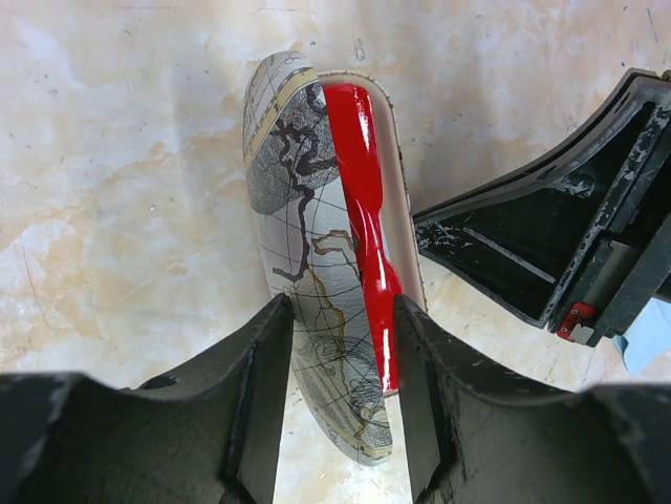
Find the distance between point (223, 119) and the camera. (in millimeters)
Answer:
186mm
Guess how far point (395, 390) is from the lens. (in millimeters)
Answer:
161mm
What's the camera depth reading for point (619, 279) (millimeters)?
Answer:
151mm
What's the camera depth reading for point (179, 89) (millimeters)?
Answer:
177mm
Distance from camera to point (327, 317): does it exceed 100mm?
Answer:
Yes
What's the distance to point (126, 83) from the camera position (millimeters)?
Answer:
170mm
